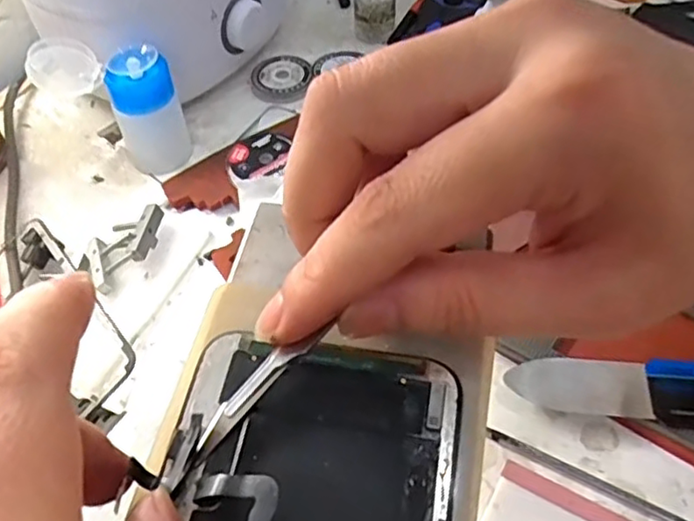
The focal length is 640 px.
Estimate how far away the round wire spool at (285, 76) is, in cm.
48.6
